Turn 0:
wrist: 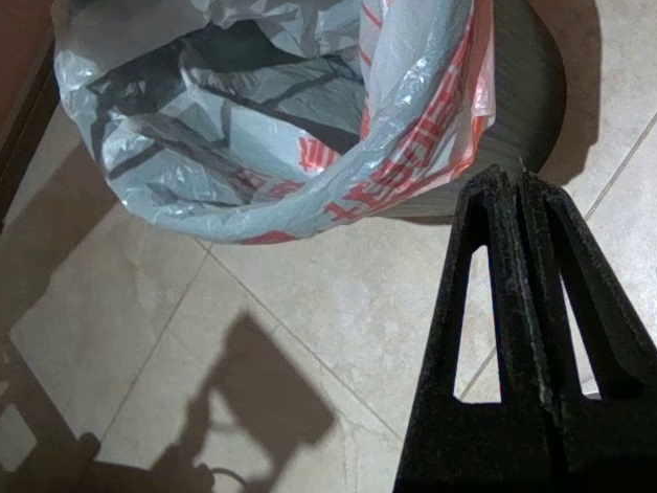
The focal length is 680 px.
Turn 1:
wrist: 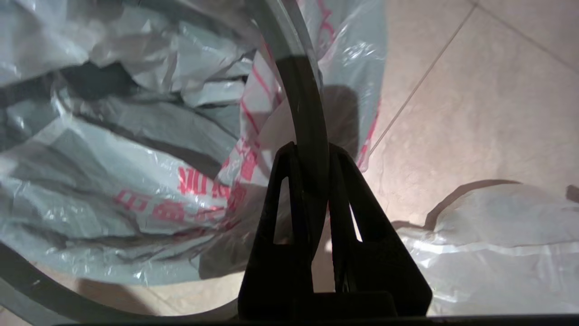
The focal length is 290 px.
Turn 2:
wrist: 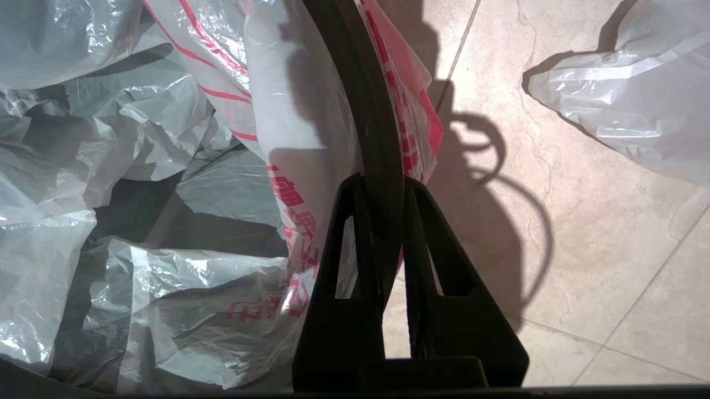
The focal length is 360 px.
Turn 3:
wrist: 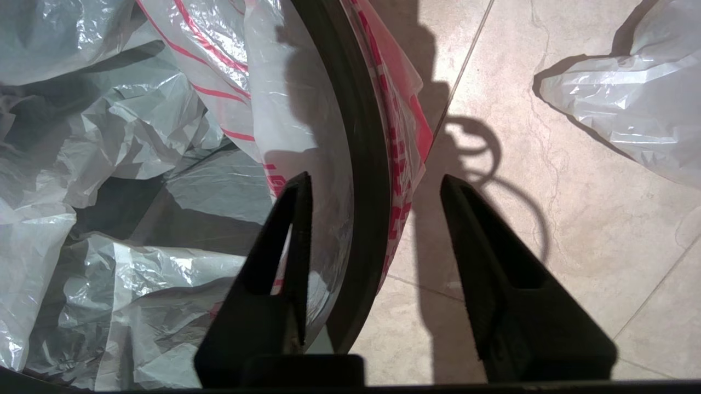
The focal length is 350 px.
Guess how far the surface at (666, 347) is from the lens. 16.0 inches
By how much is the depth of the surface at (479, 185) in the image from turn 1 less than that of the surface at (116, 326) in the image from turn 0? 16.3 inches
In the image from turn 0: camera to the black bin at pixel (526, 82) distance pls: 18.4 inches
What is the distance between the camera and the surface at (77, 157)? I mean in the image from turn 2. 7.8 inches
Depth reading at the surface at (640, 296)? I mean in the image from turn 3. 15.4 inches
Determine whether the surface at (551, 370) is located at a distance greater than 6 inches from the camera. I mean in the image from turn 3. no
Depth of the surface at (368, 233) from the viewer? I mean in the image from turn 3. 4.2 inches
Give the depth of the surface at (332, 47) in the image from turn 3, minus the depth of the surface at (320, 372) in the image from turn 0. -22.2 inches
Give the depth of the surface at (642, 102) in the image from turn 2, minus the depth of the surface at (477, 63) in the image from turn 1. -5.3 inches
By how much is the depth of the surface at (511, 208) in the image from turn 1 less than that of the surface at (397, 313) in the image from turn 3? 4.7 inches
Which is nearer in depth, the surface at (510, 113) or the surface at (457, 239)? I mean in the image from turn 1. the surface at (457, 239)
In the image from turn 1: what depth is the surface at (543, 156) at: 15.8 inches
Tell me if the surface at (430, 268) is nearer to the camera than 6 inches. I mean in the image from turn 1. no
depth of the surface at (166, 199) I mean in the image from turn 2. 10.0 inches
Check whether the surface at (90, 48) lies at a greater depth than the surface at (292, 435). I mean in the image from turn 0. no
